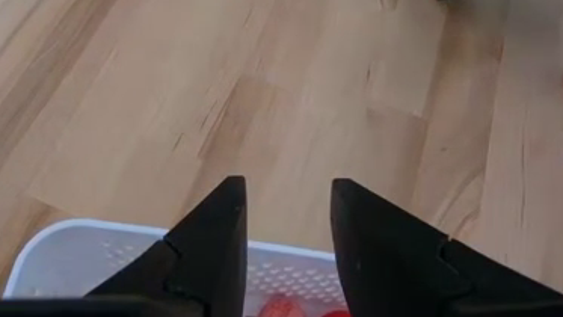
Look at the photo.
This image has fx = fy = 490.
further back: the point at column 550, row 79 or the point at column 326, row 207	the point at column 550, row 79
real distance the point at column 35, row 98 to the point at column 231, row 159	13.9 centimeters
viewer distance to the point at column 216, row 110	33.6 centimeters
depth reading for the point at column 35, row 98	31.5 centimeters
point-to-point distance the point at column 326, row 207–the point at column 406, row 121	9.2 centimeters
